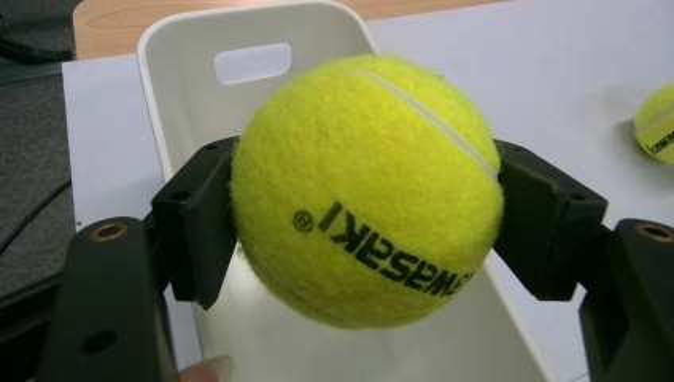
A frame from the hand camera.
**Pixel x=205, y=298 or pixel x=156, y=50: which one is farther away from the camera?**
pixel x=156, y=50

**Is pixel x=30, y=276 in front of pixel x=3, y=131, as seen from the camera?**
yes

**the depth at pixel x=496, y=300 (centimetres)? Number only.**
11.6

**From the camera, how far is pixel x=360, y=343 (centimetres)? Number only.**
18.8

**For this image, determine the depth of pixel x=83, y=217. (in centimetres) Number only.**
20.2

